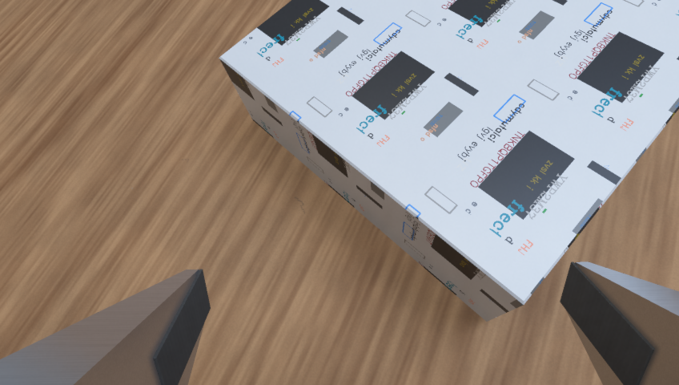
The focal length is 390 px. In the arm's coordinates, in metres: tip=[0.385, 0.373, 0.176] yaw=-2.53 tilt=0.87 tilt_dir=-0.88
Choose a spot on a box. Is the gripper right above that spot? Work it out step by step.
Box: at (467, 120)
Spot straight below the gripper: (386, 325)
Offset right in the picture ≈ 0.038 m
Offset up in the picture ≈ 0.073 m
Picture right, in the arm's axes = (cos(yaw), sin(yaw)) = (cos(-2.53), sin(-2.53)) = (-0.819, -0.574)
Picture up, in the arm's axes = (-sin(yaw), cos(yaw)) = (0.574, -0.819)
Move = offset right × picture right + offset up × picture up = 0.038 × (-0.819, -0.574) + 0.073 × (0.574, -0.819) = (0.011, -0.082) m
Target = tip + move = (0.385, 0.373) + (0.011, -0.082) = (0.396, 0.291) m
Distance to move = √(0.011² + (-0.082)²) = 0.083 m
Lined up (within 0.02 m)? 0.083 ≥ 0.02, so no
